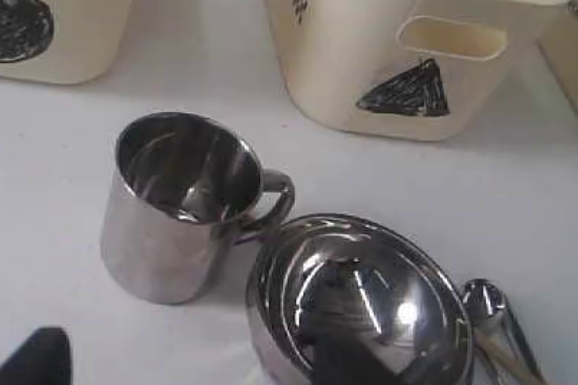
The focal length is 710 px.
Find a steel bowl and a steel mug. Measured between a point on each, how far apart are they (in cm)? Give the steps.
Steel bowl: pixel (335, 275), depth ≈ 40.2 cm
Steel mug: pixel (191, 181), depth ≈ 41.6 cm
Offset across the image ≈ 9.7 cm
Depth offset = 41.6 − 40.2 = 1.4 cm
Distance = √(offset across the image² + depth offset²) = √(9.7² + 1.4²) = 9.8 cm
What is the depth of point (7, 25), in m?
0.466
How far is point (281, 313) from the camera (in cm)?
37.7
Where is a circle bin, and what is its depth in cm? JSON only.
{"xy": [53, 5], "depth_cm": 45.7}
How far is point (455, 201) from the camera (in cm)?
53.2
